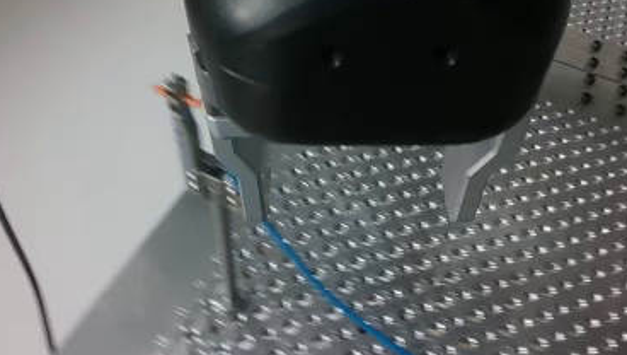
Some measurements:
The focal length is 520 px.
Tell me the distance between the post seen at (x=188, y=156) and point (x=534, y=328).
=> Just about 24.0 cm.
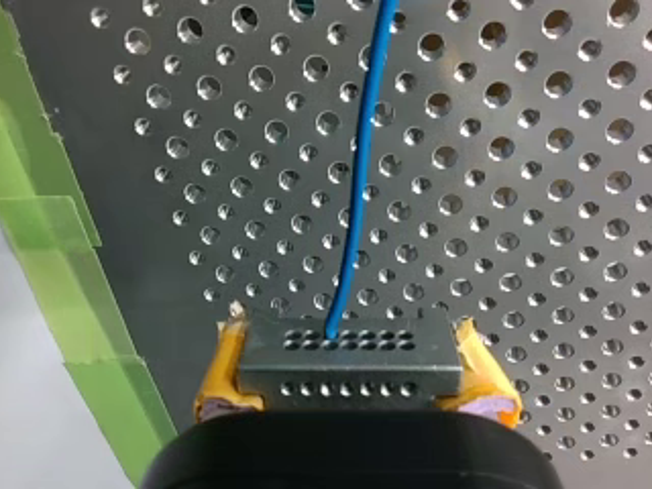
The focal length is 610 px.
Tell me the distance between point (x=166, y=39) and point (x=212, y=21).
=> Just about 1.9 cm.
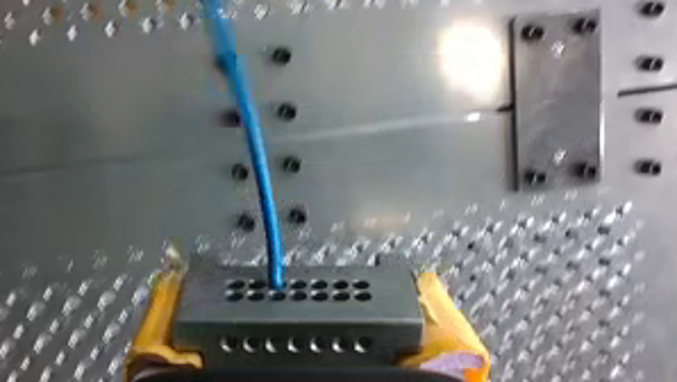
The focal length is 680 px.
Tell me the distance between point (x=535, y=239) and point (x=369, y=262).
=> Just about 10.2 cm.
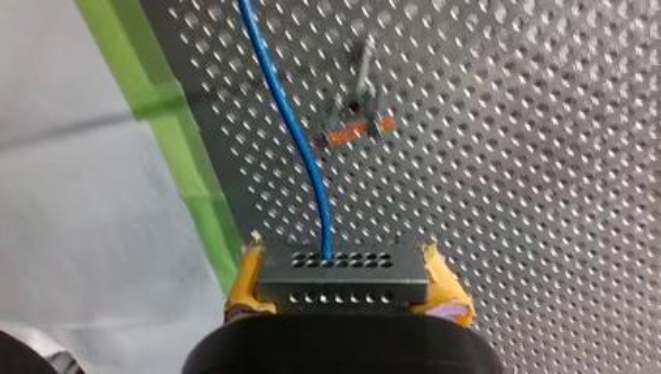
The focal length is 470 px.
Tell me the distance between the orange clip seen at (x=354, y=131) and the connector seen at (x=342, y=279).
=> Just about 28.6 cm.
